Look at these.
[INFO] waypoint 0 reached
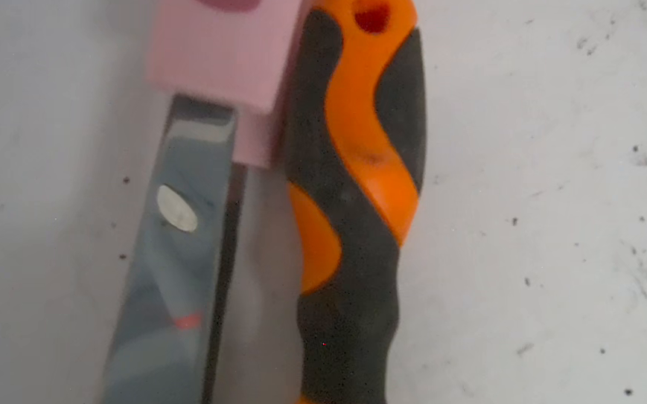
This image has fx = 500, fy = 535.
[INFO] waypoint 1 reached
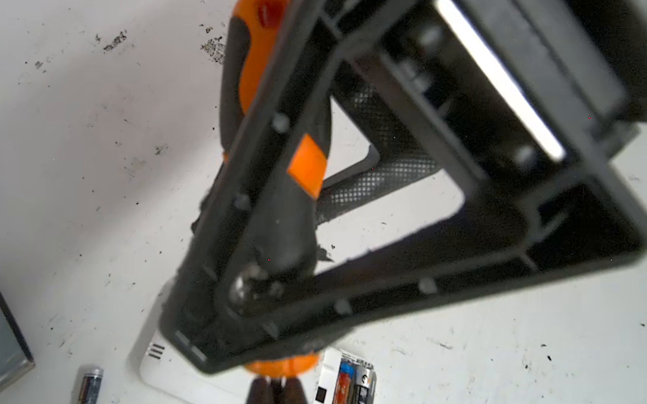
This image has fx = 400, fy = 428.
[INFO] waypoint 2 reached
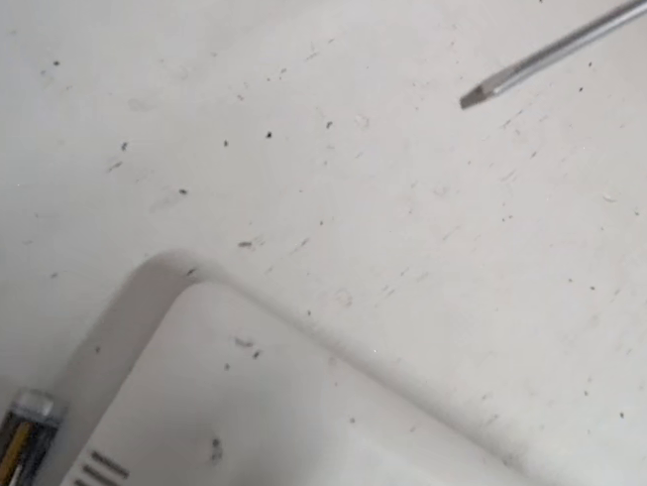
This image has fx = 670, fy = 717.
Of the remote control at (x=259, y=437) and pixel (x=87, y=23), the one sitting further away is pixel (x=87, y=23).
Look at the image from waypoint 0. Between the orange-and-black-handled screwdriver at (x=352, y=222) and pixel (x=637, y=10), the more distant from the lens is pixel (x=637, y=10).
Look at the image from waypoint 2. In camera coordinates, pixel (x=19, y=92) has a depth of 149 mm.
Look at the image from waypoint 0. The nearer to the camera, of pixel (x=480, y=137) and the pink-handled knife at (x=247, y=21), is the pink-handled knife at (x=247, y=21).
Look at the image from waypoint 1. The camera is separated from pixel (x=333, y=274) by 79 mm.
